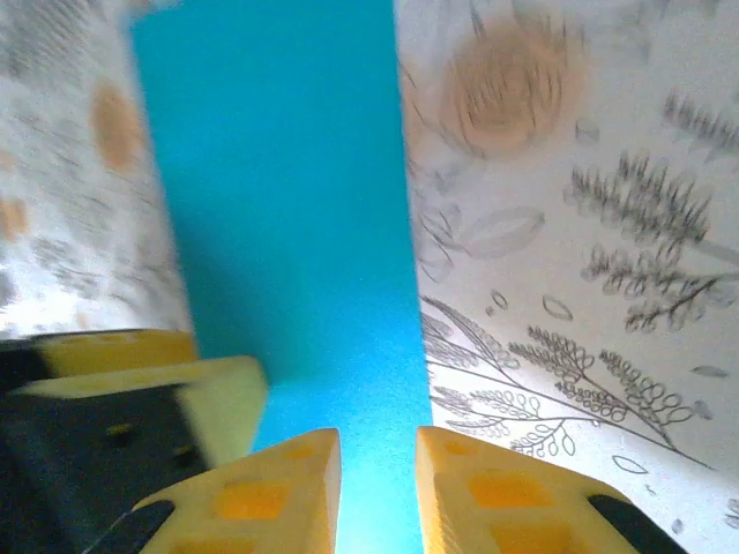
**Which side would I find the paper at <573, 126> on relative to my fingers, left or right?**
right

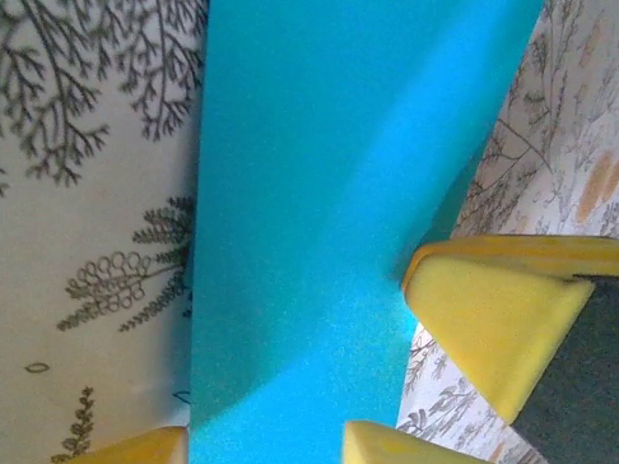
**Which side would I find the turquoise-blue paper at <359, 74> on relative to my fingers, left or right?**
right

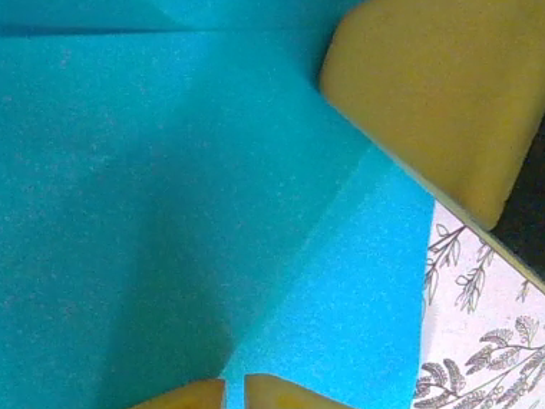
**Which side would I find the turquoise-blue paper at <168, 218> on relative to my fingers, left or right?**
left

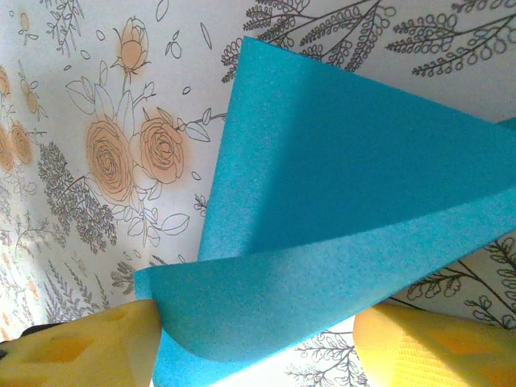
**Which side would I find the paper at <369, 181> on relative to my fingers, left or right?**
right

